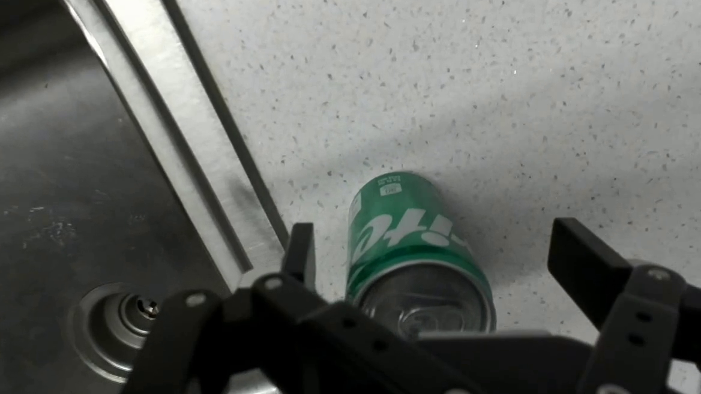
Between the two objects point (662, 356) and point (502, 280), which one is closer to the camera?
point (662, 356)

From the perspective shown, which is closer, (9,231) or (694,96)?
(694,96)

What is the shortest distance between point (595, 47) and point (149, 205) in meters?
0.36

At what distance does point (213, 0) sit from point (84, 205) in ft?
0.86

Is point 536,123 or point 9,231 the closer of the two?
point 536,123

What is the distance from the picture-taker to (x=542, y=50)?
9.26 inches

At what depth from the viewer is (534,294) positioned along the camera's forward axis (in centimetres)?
28.1

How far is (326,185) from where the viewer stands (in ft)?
0.84

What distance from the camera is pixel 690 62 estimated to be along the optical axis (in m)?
0.24

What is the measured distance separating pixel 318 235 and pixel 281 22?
122 mm

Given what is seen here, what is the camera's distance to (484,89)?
9.48 inches

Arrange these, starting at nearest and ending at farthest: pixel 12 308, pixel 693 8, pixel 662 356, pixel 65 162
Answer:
1. pixel 662 356
2. pixel 693 8
3. pixel 65 162
4. pixel 12 308

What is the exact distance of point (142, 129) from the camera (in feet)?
0.81

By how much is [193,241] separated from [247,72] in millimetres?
220

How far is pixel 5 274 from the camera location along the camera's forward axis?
413mm

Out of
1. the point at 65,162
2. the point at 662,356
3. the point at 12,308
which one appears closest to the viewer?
the point at 662,356

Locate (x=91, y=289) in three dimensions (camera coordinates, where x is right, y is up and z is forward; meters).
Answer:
(-0.249, -0.089, 0.423)

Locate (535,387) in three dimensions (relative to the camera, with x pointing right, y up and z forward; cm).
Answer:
(3.5, -3.6, 8.4)

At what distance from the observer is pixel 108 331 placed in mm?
460

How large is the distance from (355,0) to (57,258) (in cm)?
36.7

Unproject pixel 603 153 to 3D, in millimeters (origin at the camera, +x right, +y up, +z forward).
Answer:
(145, 25, 254)

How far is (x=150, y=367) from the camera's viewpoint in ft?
0.29

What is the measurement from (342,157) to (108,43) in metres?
0.14
